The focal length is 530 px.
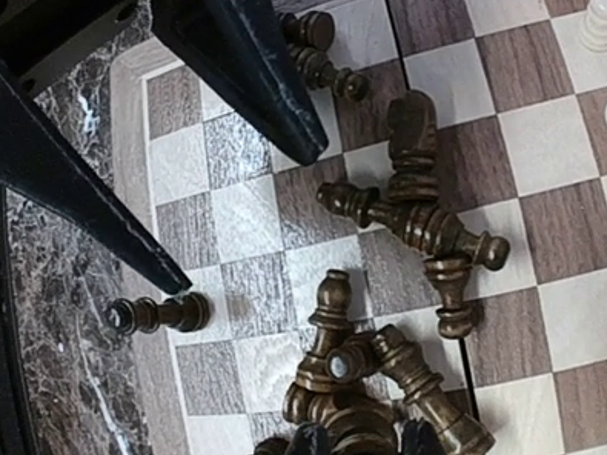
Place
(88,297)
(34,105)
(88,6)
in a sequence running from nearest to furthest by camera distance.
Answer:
1. (34,105)
2. (88,6)
3. (88,297)

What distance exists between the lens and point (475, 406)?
0.169m

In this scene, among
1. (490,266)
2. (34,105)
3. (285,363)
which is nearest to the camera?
(34,105)

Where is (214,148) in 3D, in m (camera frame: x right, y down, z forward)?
(-0.038, -0.033, 0.218)

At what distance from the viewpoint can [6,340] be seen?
0.305m

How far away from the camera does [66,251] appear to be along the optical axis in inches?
11.20

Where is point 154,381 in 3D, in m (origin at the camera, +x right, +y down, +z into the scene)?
(-0.067, 0.069, 0.223)

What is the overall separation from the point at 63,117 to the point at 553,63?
0.269 m

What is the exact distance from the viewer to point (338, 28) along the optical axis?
0.199m

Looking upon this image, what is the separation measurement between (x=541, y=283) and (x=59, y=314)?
0.836 ft

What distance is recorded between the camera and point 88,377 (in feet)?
0.893

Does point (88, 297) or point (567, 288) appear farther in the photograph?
point (88, 297)

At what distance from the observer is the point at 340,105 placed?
0.196m

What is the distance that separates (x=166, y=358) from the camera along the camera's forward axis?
221 millimetres

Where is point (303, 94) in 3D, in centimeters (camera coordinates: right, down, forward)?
(0.0, -3.2, 12.6)

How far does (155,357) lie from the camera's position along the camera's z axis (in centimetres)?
22.4

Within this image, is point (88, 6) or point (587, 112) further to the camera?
point (587, 112)

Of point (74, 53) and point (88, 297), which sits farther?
point (88, 297)

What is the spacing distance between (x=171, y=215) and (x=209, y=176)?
0.026 meters

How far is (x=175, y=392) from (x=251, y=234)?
78 millimetres

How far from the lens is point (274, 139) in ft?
0.464

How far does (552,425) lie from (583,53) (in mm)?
131
